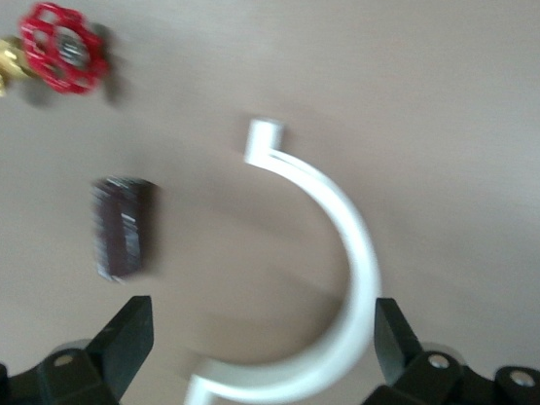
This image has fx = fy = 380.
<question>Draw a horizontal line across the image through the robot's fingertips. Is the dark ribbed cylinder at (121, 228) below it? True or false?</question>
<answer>false</answer>
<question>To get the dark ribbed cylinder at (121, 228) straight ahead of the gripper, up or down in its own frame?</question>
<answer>up</answer>
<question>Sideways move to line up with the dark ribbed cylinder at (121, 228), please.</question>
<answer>left: 0.097 metres</answer>
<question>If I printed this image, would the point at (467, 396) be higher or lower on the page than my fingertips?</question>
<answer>lower</answer>
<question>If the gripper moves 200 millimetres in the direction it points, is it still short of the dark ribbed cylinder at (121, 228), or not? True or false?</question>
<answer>false</answer>
